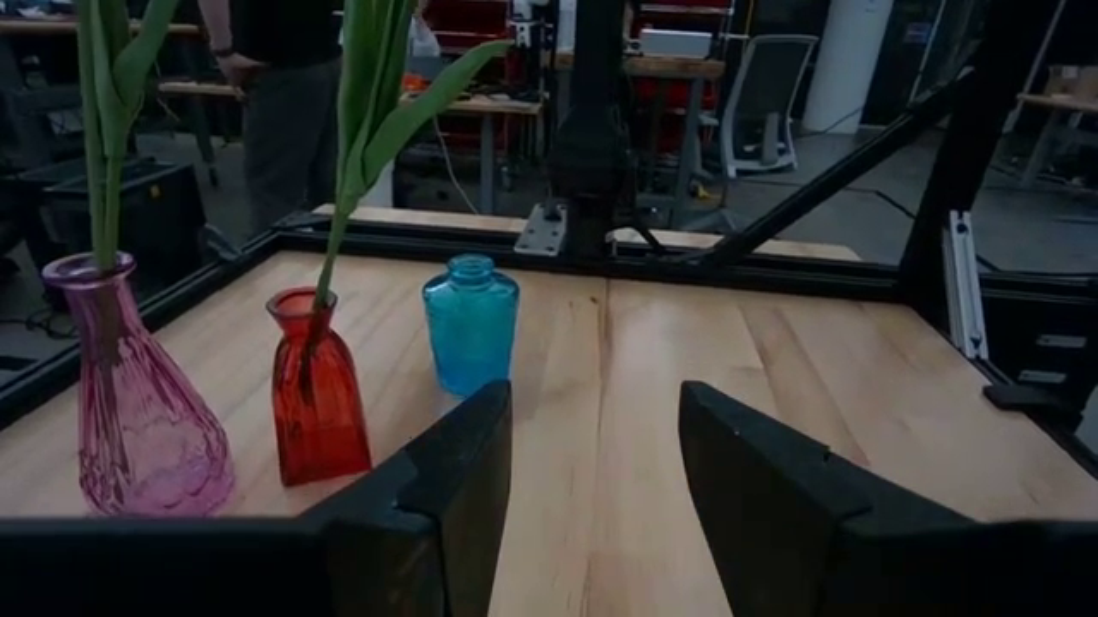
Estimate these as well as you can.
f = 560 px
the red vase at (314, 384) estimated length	11.6cm
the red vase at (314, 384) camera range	31.5cm
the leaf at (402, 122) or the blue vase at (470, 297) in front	The leaf
